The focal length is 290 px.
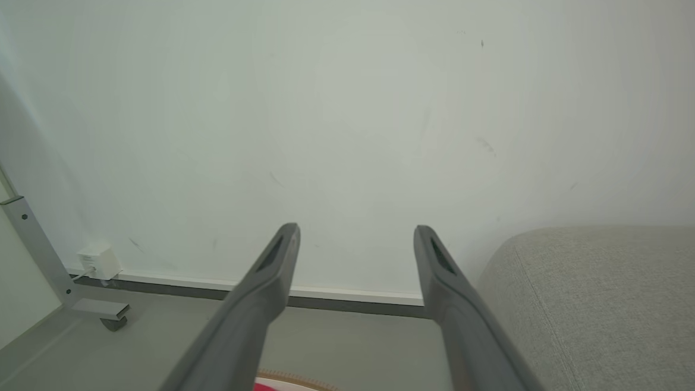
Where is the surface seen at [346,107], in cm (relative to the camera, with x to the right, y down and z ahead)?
(-0.3, -16.0, 54.4)

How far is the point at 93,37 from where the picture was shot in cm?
60.1

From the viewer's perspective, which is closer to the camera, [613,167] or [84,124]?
[613,167]

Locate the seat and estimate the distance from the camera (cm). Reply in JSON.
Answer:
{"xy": [622, 298], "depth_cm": 26.6}

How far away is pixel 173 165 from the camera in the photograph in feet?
2.24

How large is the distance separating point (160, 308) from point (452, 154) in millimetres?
876

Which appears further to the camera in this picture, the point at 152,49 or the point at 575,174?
the point at 152,49

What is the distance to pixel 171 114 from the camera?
2.070 ft

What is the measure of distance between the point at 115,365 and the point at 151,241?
309mm

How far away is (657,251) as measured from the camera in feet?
1.01

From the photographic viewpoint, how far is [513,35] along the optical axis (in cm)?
44.2

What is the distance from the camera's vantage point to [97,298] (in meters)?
0.86

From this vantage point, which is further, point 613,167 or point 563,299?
point 613,167

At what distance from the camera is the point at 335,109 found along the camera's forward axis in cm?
55.0

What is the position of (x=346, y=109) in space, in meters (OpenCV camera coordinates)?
(-0.003, -0.157, 0.544)

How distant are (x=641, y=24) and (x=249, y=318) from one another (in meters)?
0.62

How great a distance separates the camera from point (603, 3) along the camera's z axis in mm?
398

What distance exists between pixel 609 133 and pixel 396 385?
599mm
